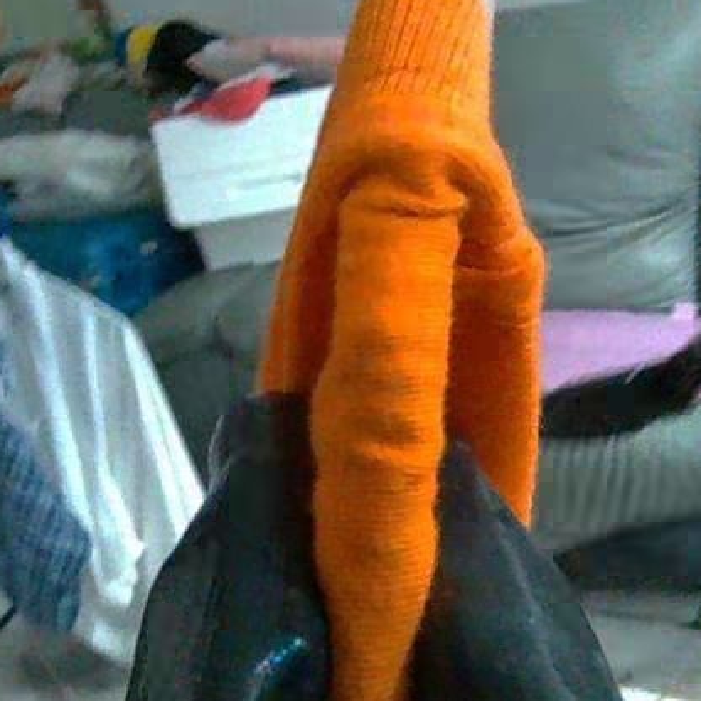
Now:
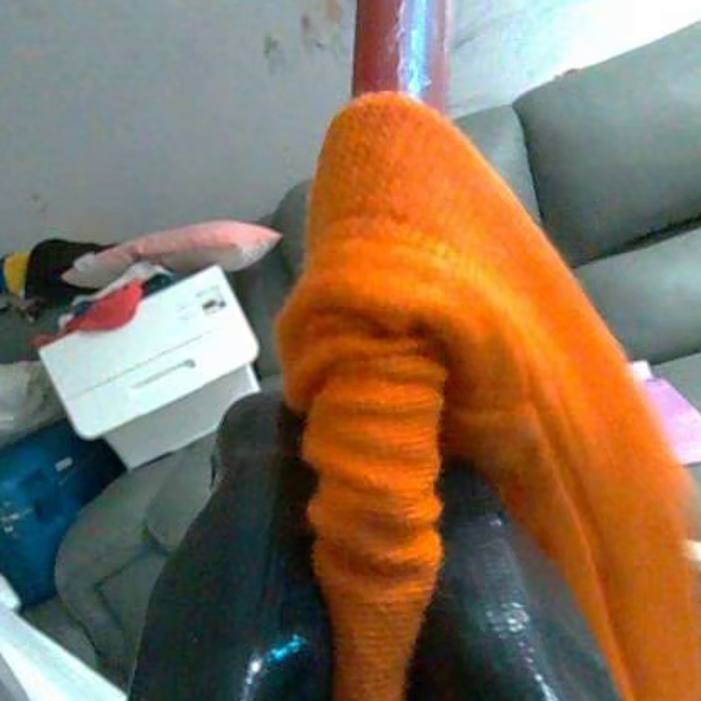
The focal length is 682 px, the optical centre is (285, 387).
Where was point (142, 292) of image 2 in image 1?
[267, 92]
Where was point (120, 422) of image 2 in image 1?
[216, 217]
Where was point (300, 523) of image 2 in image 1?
on the gripper
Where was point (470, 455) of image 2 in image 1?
on the gripper
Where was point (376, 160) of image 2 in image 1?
moved
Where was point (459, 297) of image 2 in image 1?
moved
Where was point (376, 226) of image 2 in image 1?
moved
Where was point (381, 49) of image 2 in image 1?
moved
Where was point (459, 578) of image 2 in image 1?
on the gripper
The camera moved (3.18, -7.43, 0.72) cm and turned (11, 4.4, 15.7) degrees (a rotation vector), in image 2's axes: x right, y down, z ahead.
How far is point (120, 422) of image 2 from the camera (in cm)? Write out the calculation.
Match in image 1: (216, 217)
Lens distortion: small
Corrected for the turn = (216, 217) rotated by (-11, -4.4, -15.7) degrees = (140, 380)
Parallax in y = 380 - 422 = -42 px
Pixels from centre = 380 - 387 = -7 px
Depth = (focal length · move down - pixels from centre · move ahead) / parallax = (682 · (-7.43) - (-7) · 0.72) / (-42) = (-5067.26 - (-5.04)) / (-42) = -5062.22 / (-42) = 120.5 cm
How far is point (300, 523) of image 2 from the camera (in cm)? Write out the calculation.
Match in image 1: it moves with the camera, so can't triangulate
Estimated depth ≈ 6.5 cm
